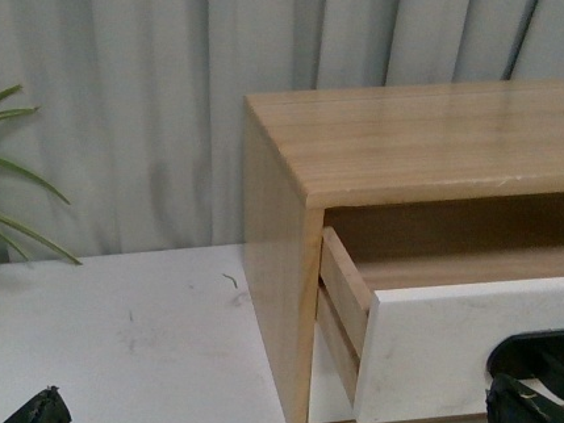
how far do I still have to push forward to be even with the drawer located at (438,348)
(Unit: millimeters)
116

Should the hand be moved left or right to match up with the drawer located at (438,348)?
right

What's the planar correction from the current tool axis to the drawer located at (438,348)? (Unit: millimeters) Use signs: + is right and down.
96, 85

